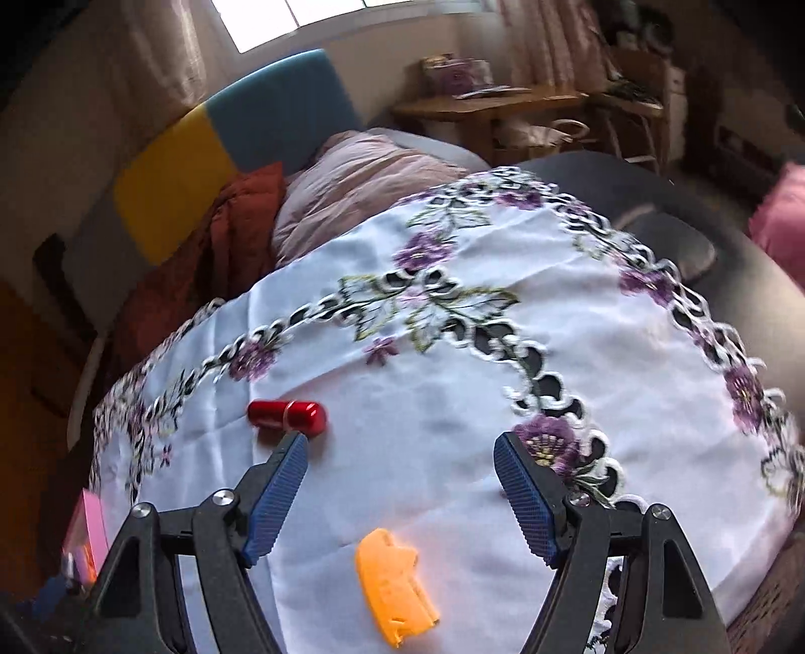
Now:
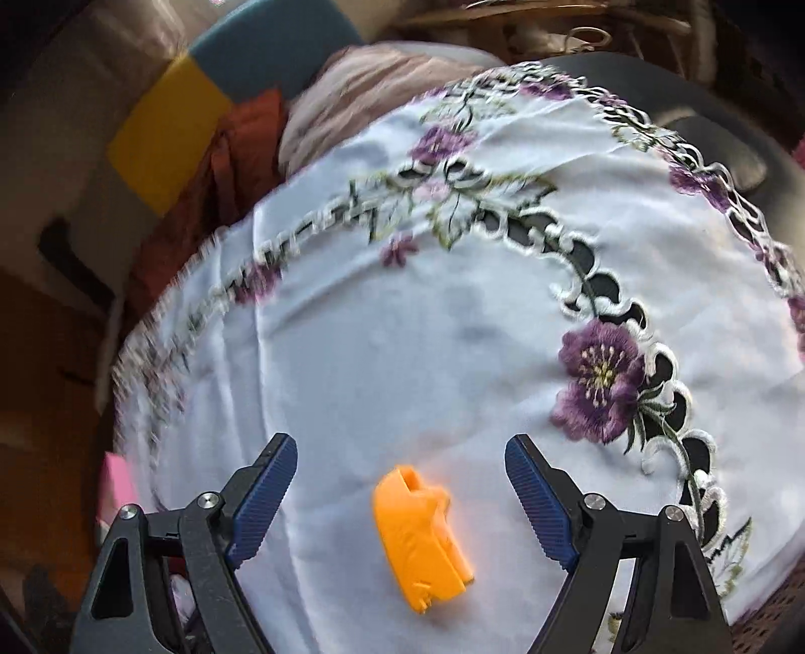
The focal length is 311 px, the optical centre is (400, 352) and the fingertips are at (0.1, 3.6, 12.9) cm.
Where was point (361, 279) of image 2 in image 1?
[347, 373]
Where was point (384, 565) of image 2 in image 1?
[363, 607]
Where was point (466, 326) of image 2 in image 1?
[434, 419]
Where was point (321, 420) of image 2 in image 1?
[309, 488]
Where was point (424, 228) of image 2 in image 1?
[403, 333]
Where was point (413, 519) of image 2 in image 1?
[389, 568]
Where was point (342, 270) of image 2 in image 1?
[330, 363]
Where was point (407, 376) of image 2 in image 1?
[384, 457]
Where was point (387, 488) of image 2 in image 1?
[367, 543]
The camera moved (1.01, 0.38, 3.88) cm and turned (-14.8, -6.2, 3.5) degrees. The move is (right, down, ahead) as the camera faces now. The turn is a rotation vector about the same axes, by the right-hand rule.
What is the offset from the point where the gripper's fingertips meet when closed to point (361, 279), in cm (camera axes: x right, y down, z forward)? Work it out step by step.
Match in image 1: (347, 373)
Lens distortion: small
Corrected for the turn = (347, 373) rotated by (14.8, 6.2, -3.5) degrees = (380, 294)
Parallax in x = 380 - 361 = 19 px
Pixels from centre = 380 - 400 = -20 px
Depth = (focal length * move right - pixels from centre * move ahead) / parallax = (311 * 1.01 - (-20) * 3.88) / 19 = (314.11 - (-77.6)) / 19 = 391.71 / 19 = 20.6 cm
Right of the camera ≈ -2.7 cm
Down from the camera ≈ -5.0 cm
From the fingertips = (right, down, depth) - fingertips = (-2.7, -5.0, 20.6) - (0.1, 3.6, 12.9) = (-2.8, -8.6, 7.7) cm
Between the fingers? no
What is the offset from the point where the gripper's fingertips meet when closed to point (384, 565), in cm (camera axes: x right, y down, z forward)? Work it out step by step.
Match in image 1: (363, 607)
Lens distortion: too large to triangulate
Depth ≈ 13.4 cm
Right of the camera ≈ -0.8 cm
Down from the camera ≈ 11.1 cm
From the fingertips = (right, down, depth) - fingertips = (-0.8, 11.1, 13.4) - (0.1, 3.6, 12.9) = (-0.9, 7.5, 0.5) cm
Between the fingers? no
